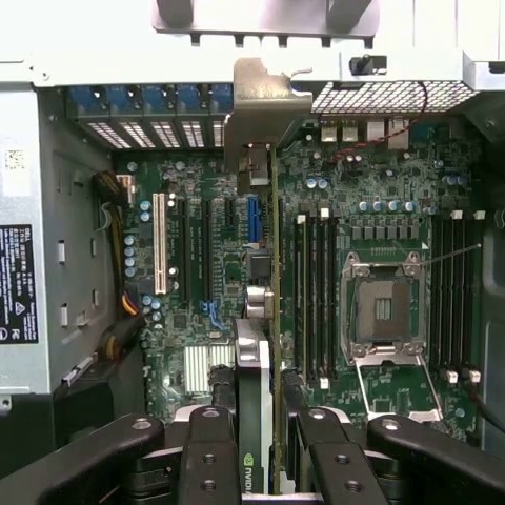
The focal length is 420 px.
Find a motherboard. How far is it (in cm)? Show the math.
Location: (378, 230)
Opposite edges: (125, 268), (477, 281)
Span in pixels = √((477 − 125)² + (281 − 268)²) = 352 px
True span ≈ 31.7 cm
Distance from the camera = focal length × true span / span in pixels = 420 × 31.7 / 352 = 37.8 cm
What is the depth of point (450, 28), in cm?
38.1
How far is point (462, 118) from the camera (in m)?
0.335
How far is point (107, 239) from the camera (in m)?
0.346
